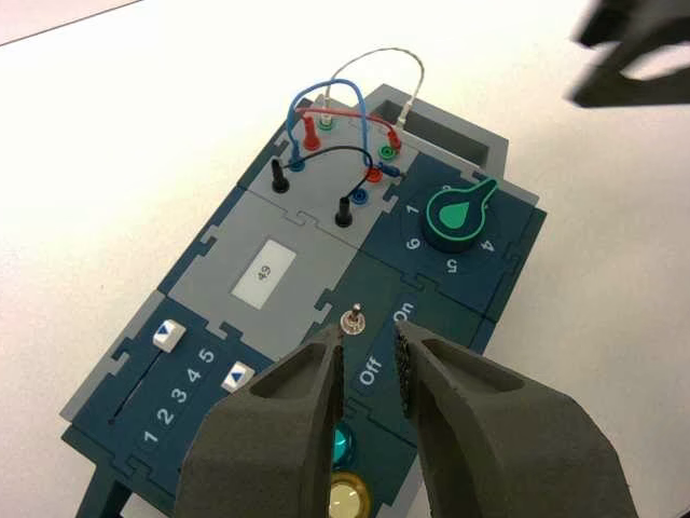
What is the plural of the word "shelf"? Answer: The plural of "shelf" is "shelves".
Please report the distance between the lens and the shorter red lead @ (311, 136). Tell me briefly. Answer: I'd say 37.2 cm.
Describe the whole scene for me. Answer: A gripper with dark jaws is held over a control panel made of interlocking dark blue, dark green and grey pieces. The panel has coloured wires, a rotary knob, a toggle switch, a slider and round buttons. It rests on a pale surface.
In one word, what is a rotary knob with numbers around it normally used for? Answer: Selecting
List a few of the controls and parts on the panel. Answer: Knob, toggle switch, slider, buttons, wires
